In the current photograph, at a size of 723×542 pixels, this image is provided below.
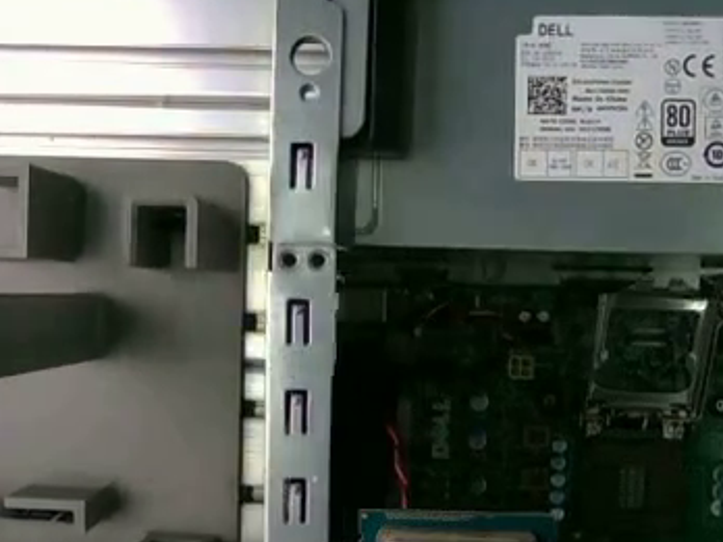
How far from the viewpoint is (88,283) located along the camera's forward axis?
380mm

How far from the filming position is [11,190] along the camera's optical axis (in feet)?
1.256

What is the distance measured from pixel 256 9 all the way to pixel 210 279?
12.3cm

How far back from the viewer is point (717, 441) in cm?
34.2

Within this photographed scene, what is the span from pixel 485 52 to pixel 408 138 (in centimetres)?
3.0

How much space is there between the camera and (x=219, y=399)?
374mm

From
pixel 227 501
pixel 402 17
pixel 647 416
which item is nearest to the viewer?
pixel 402 17

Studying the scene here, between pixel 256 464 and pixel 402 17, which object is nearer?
pixel 402 17

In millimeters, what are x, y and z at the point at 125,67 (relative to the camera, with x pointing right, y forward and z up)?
(-106, 388, 92)

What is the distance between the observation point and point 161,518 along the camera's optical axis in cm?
37.4

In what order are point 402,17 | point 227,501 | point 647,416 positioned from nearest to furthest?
point 402,17 → point 647,416 → point 227,501

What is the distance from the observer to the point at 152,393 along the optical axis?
0.376 meters

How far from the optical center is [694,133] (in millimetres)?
209

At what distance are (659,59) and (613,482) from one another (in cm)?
20.1

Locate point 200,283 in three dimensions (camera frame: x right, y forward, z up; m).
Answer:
(-0.071, 0.376, -0.006)

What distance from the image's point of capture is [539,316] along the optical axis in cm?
34.6

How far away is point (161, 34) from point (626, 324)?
24.5cm

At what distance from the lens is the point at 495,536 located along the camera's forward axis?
0.151m

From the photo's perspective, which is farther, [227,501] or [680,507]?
[227,501]

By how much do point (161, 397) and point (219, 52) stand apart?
15.8 cm

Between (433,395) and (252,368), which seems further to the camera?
(252,368)

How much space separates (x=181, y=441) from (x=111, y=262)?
0.086m

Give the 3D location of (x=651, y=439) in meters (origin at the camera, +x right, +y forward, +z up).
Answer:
(0.125, 0.344, -0.073)
